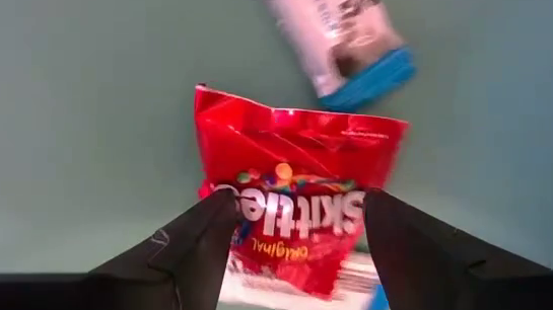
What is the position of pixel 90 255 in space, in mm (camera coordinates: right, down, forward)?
(-74, 40, 130)

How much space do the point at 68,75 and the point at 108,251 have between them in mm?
69

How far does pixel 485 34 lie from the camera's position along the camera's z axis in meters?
0.118

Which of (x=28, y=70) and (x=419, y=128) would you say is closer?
(x=28, y=70)

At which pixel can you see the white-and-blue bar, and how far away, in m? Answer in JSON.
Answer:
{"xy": [341, 29], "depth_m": 0.110}

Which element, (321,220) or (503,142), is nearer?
(321,220)

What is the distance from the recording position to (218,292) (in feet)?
0.286

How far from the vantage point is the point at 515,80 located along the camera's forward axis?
12.7cm

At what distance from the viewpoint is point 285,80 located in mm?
114

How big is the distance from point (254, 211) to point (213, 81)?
4.6 cm

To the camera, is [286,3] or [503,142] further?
[503,142]

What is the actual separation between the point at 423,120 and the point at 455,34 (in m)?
0.032

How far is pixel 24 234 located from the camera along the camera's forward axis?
0.401ft

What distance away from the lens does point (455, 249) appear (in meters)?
0.067

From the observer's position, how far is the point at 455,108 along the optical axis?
0.420 feet

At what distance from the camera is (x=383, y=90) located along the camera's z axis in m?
0.120

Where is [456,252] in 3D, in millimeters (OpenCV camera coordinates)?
(36, 20, 66)
